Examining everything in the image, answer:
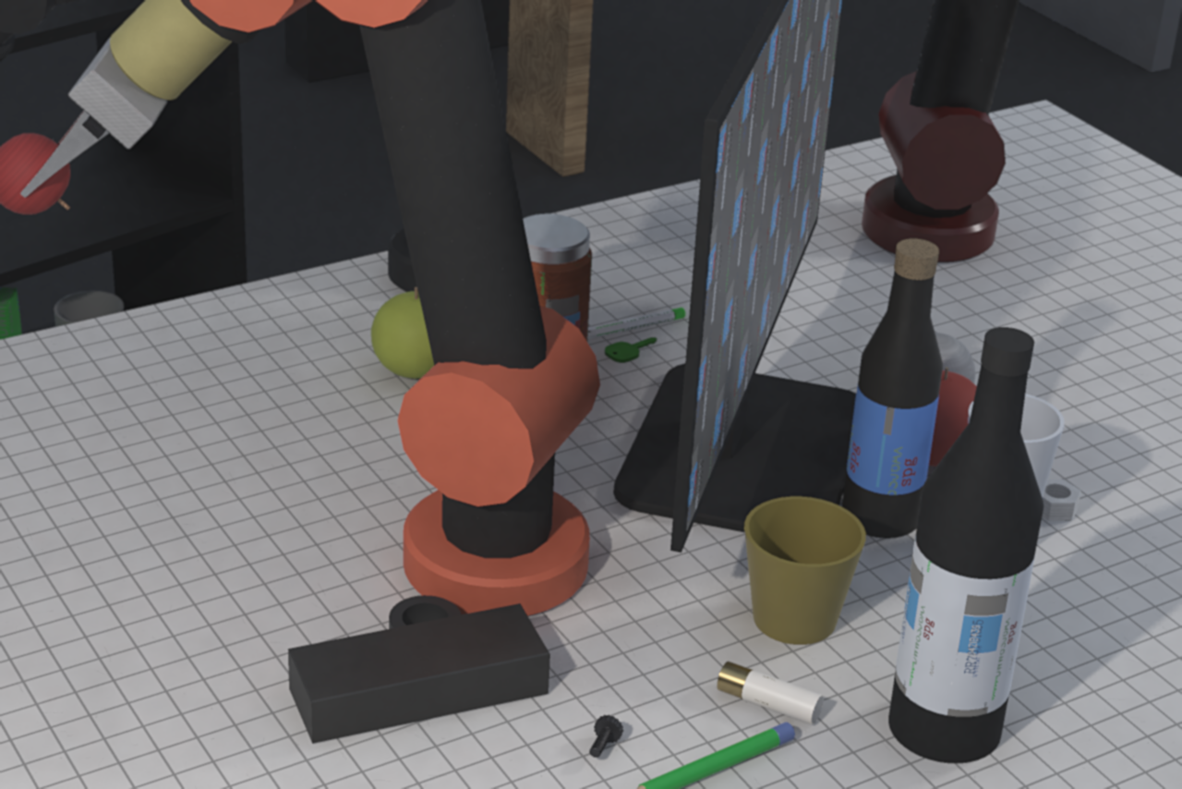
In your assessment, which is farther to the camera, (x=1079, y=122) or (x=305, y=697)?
(x=1079, y=122)

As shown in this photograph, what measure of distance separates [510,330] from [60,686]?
15.10 inches

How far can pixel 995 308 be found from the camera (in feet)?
6.597

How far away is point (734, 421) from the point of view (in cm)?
167.2

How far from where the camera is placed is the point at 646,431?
1790mm

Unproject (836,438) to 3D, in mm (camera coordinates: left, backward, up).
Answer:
(-196, -1795, -35)

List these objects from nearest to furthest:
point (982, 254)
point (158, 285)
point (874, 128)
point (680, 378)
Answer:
point (680, 378)
point (982, 254)
point (158, 285)
point (874, 128)

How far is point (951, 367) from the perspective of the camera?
1811 mm

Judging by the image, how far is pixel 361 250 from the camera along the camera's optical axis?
144.04 inches

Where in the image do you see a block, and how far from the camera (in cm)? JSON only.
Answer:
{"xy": [417, 672], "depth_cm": 147.8}

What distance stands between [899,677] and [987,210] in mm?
734

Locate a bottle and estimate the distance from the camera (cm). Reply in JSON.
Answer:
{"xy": [897, 402], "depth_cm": 163.4}

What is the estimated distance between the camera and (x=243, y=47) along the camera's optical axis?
4338 millimetres

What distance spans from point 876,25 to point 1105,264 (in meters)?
2.576

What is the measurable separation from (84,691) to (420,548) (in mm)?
254

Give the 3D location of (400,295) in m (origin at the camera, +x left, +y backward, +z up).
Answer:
(0.156, -1.846, 0.081)

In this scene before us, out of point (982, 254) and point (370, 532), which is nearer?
point (370, 532)

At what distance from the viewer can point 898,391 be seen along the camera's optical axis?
1.629 meters

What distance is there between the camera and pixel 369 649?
1495mm
